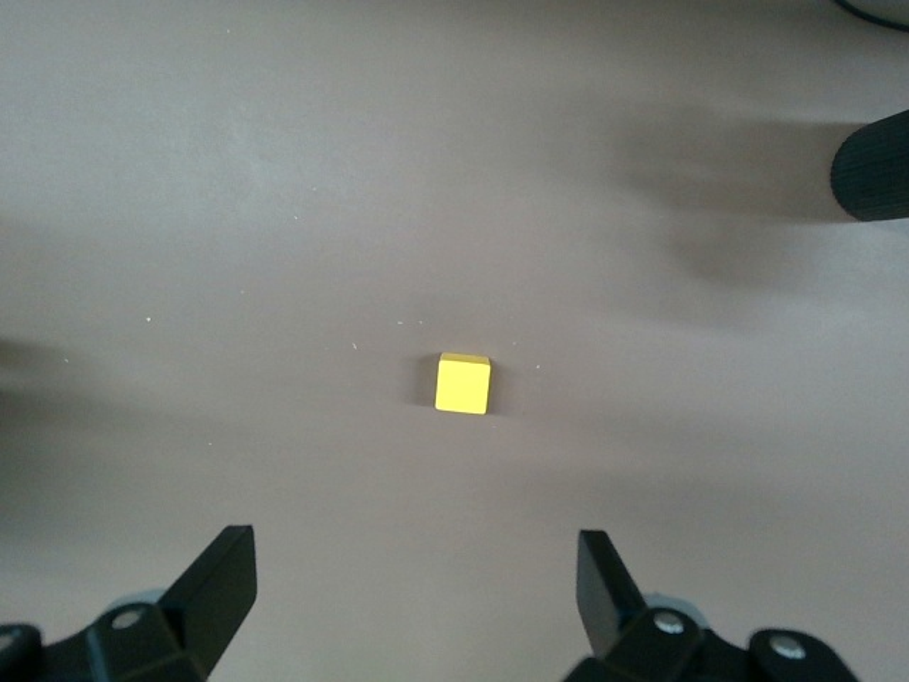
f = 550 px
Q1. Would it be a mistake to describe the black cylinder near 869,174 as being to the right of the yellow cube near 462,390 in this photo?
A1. no

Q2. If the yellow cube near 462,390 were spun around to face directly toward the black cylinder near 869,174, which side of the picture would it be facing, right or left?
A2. right

